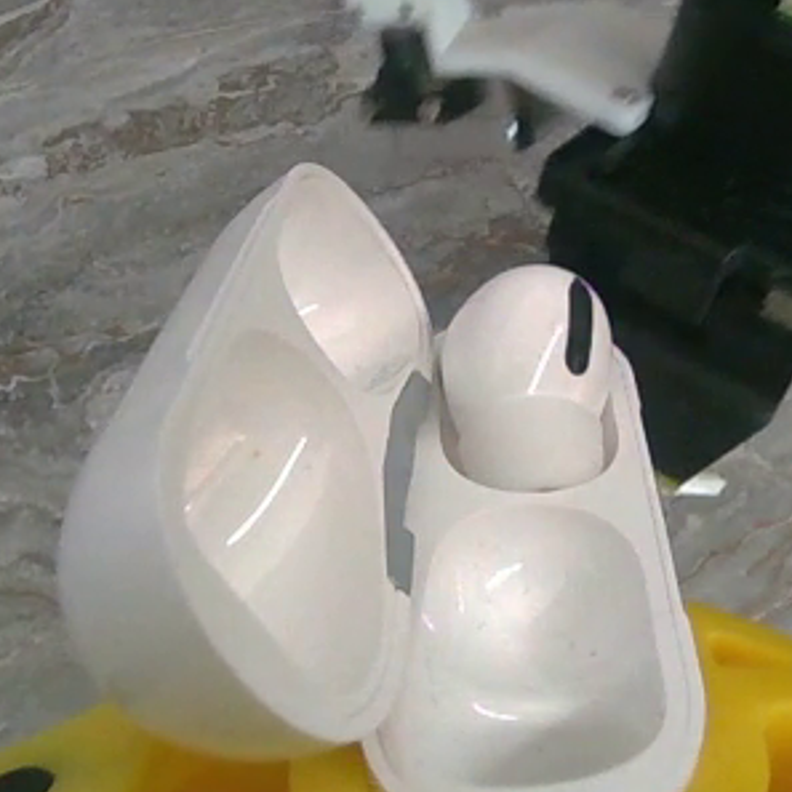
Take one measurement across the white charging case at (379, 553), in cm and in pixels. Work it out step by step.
Real size ≈ 3.9 cm
Edge pixels: (129, 394), (697, 754)
Size in pixels = √((697 − 129)² + (754 − 394)²) = 672 px
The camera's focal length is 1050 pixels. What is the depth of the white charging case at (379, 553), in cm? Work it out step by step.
Depth = focal length × real size / size in pixels = 1050 × 3.9 / 672 = 6.1 cm
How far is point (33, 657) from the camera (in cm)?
25.9
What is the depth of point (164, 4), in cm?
44.9
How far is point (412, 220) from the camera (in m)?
0.374
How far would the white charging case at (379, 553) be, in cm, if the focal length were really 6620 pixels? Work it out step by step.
Depth = focal length × real size / size in pixels = 6620 × 3.9 / 672 = 38.4 cm
